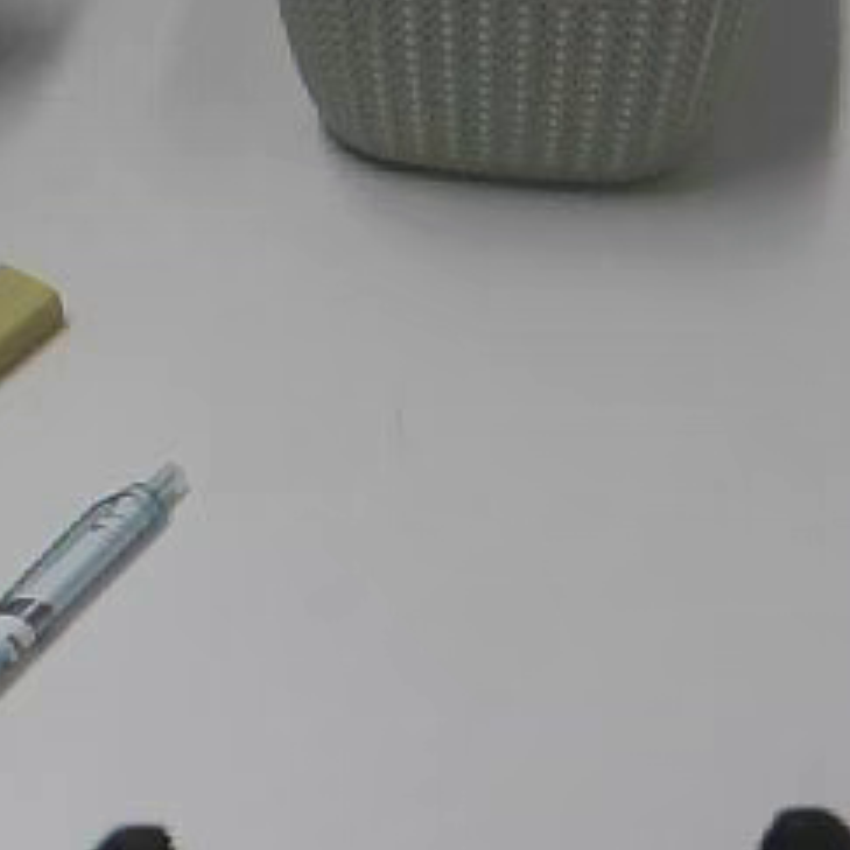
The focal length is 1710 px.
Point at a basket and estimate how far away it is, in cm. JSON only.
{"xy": [477, 40], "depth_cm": 46.7}
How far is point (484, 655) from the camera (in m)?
0.411
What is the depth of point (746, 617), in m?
0.421
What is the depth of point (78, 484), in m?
0.439
